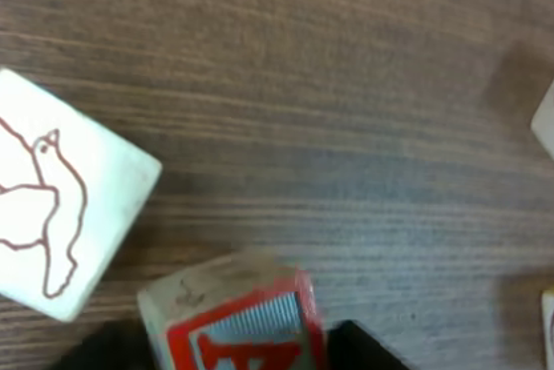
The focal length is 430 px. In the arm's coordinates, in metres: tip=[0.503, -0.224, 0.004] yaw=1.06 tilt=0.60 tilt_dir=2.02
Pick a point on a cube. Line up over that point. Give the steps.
Cube: at (245, 338)
Spot straight below the gripper: (227, 343)
Gap right in the picture ≈ -0.004 m
Gap up in the picture ≈ 0.008 m
Picture right, in the arm's axes = (cos(yaw), sin(yaw)) = (cos(1.06), sin(1.06)) = (0.489, 0.872)
Picture up, in the arm's axes = (-sin(yaw), cos(yaw)) = (-0.872, 0.489)
Move = gap right * picture right + gap up * picture up = -0.004 * (0.489, 0.872) + 0.008 * (-0.872, 0.489) = (-0.009, 0.000) m
New position = tip + move = (0.503, -0.224) + (-0.009, 0.000) = (0.494, -0.224) m
Length of the move = sqrt((-0.009)^2 + 0.000^2) = 0.009 m
Already lined up (within 0.02 m)? 0.009 < 0.02, so yes
